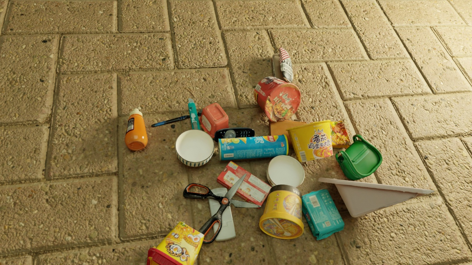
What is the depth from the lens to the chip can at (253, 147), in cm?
104.5
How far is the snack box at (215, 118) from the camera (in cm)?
108.6
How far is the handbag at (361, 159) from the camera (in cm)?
107.2
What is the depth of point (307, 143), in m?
0.984
